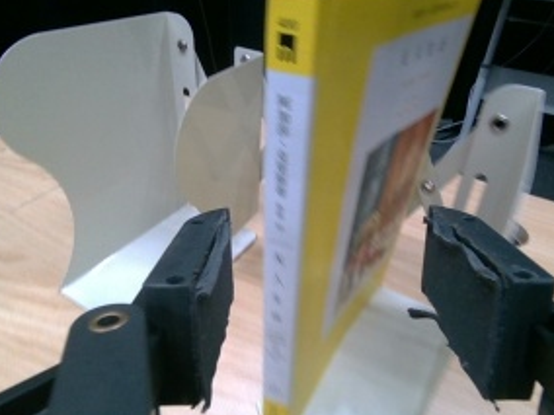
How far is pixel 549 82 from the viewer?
5.339 feet

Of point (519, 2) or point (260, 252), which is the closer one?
point (260, 252)

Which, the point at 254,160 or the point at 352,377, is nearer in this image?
the point at 352,377

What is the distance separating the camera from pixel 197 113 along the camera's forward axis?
0.27 m

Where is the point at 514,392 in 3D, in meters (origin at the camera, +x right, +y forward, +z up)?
(0.041, 0.071, -0.032)

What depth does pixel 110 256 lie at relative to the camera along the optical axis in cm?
34.4

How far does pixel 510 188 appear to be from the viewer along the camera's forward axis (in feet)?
0.78

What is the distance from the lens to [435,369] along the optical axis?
0.27 metres

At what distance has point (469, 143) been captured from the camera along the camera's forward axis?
0.789 ft

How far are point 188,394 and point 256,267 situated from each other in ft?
0.87

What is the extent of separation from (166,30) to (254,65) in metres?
0.08

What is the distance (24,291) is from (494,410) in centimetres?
32.6

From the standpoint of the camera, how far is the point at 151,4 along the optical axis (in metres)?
1.43

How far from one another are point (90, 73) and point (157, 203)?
0.411 feet

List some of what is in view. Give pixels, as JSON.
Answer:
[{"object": "yellow book", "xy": [340, 170]}]

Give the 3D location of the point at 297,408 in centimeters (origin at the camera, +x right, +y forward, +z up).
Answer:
(1.1, 21.9, -10.4)

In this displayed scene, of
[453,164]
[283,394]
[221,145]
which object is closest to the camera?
[283,394]

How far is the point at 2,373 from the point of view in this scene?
26.0cm
